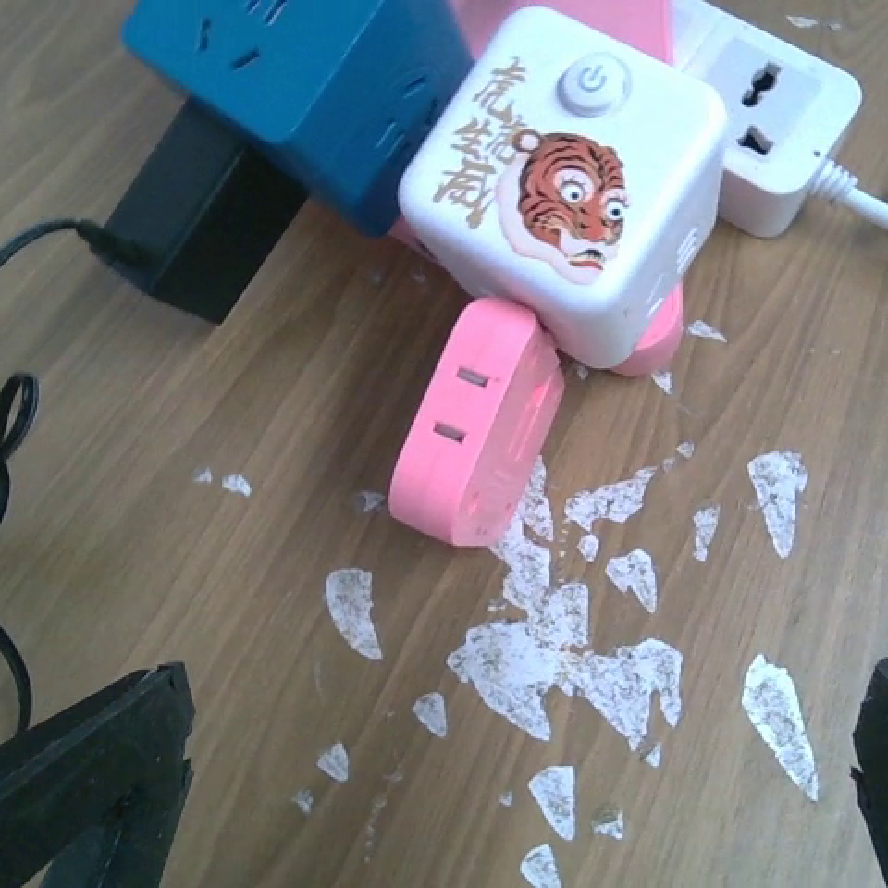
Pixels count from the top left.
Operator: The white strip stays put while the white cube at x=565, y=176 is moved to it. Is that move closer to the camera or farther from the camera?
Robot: Farther.
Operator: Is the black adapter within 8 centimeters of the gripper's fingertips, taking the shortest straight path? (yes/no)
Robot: No.
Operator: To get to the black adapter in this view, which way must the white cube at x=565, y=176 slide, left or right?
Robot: Left.
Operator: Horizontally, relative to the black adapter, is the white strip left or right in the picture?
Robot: Right.
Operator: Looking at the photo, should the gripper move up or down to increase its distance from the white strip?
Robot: Down.
